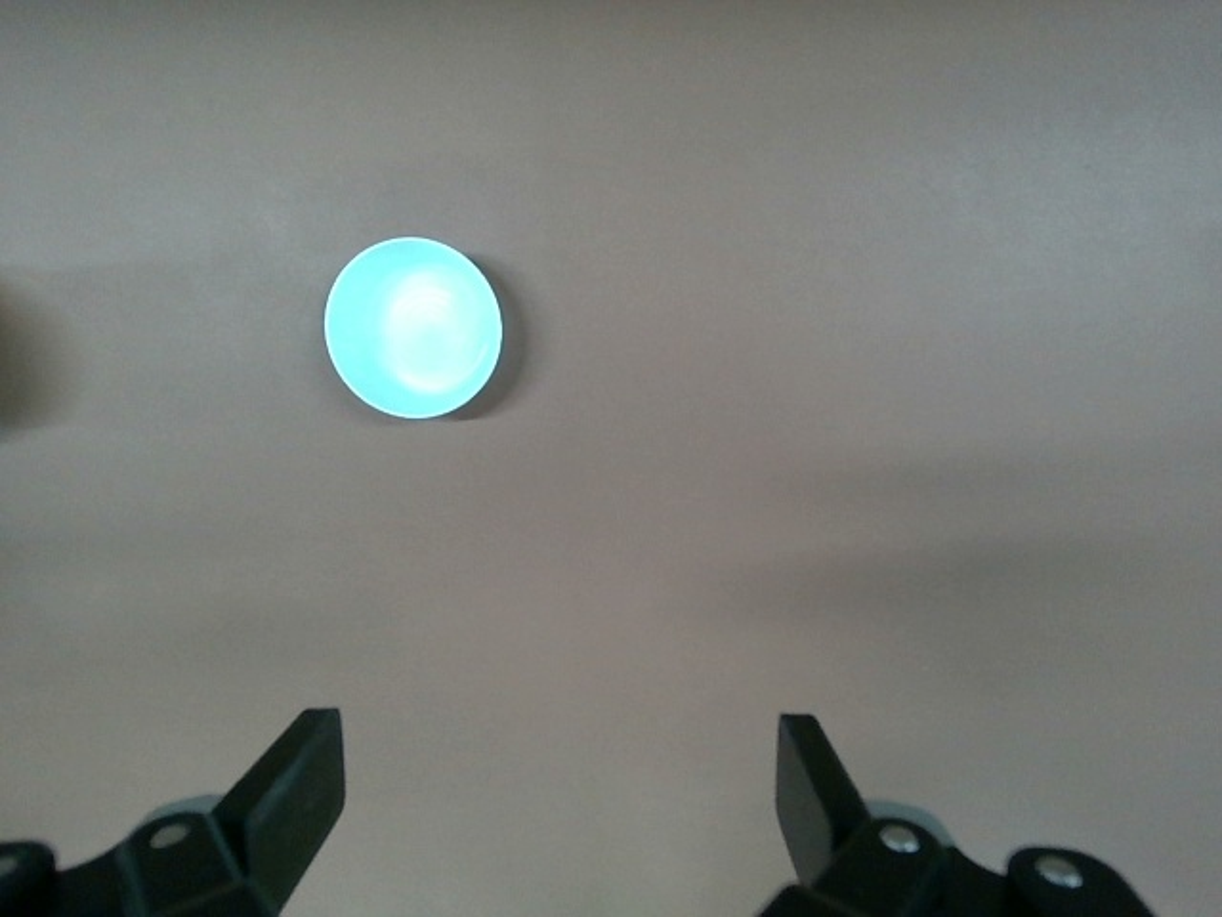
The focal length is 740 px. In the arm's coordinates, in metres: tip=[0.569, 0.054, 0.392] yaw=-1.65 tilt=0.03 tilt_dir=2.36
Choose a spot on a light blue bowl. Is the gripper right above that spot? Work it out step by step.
Light blue bowl: pixel (413, 314)
Going straight down, the gripper lands at: (607, 466)
Error right in the picture ≈ -0.139 m
Error up in the picture ≈ 0.114 m
Picture right, in the arm's axes = (cos(yaw), sin(yaw)) = (cos(-1.65), sin(-1.65)) = (-0.079, -0.997)
Picture up, in the arm's axes = (-sin(yaw), cos(yaw)) = (0.997, -0.079)
Move = error right · picture right + error up · picture up = -0.139 · (-0.079, -0.997) + 0.114 · (0.997, -0.079) = (0.125, 0.130) m
Target = tip + move = (0.569, 0.054) + (0.125, 0.130) = (0.694, 0.184) m
Length of the move = √(0.125² + 0.130²) = 0.180 m
Lined up (within 0.02 m)? 0.180 ≥ 0.02, so no
